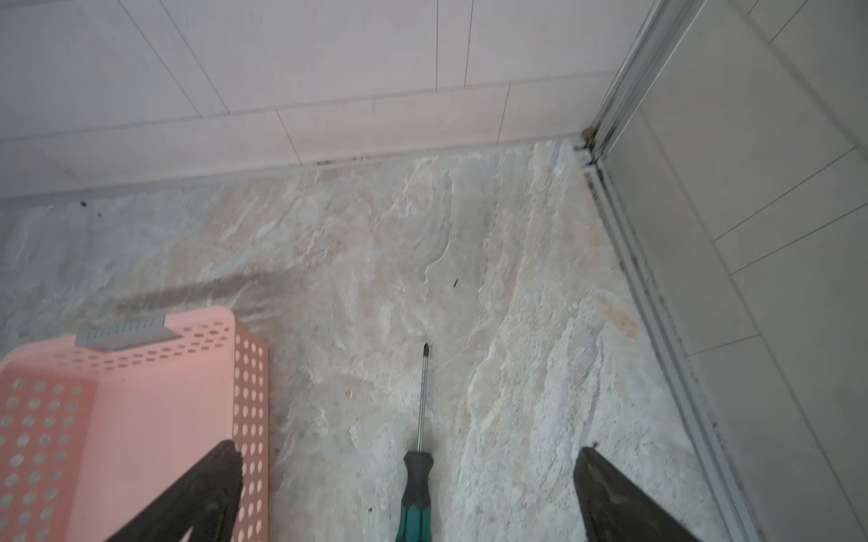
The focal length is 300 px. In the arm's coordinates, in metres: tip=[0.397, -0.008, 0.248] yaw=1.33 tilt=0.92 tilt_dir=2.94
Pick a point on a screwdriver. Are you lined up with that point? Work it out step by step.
Screwdriver: pixel (417, 467)
Spot straight below the gripper: (432, 445)
Offset right in the image ~ -0.014 m
Offset up in the image ~ -0.017 m
Image right, in the arm's axes = (cos(yaw), sin(yaw)) = (cos(1.33), sin(1.33)) = (0.238, 0.971)
Image up, in the arm's axes = (-sin(yaw), cos(yaw)) = (-0.971, 0.238)
Move = offset right * image right + offset up * image up = -0.014 * (0.238, 0.971) + (-0.017) * (-0.971, 0.238) = (0.013, -0.018) m
Goal = tip + move = (0.397, -0.008) + (0.013, -0.018) = (0.410, -0.026) m
Length of the move = sqrt(0.013**2 + (-0.018)**2) = 0.022 m
Lined up (within 0.02 m)? 0.022 >= 0.02, so no
